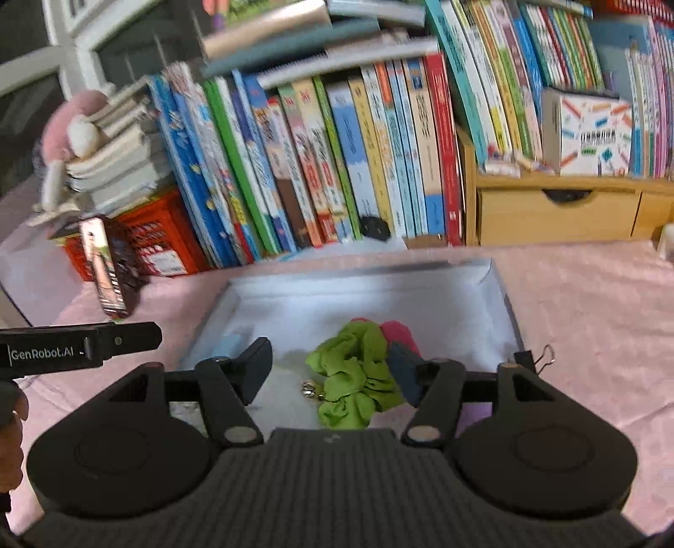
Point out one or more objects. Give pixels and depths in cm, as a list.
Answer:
- white box (497, 295): 25.7 cm

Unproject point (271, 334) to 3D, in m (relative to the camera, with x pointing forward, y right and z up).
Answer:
(0.312, -0.064, -0.066)

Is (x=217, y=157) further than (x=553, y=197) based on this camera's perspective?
Yes

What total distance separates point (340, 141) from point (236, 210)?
0.163 meters

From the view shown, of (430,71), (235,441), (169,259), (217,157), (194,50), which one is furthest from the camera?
(194,50)

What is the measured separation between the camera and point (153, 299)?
416 millimetres

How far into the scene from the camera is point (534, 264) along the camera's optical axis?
299 mm

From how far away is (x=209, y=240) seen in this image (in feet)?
1.396

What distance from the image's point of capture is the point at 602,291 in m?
0.240

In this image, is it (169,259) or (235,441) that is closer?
(235,441)

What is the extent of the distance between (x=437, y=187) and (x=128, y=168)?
1.302ft

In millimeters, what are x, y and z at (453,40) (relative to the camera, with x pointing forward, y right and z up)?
(253, 129, 246)

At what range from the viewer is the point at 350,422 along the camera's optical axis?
18.4 centimetres

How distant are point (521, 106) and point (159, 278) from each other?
1.884 feet

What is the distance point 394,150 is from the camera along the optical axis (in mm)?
340

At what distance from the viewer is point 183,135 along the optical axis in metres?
0.329

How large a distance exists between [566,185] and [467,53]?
0.615 feet

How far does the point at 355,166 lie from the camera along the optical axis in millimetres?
373
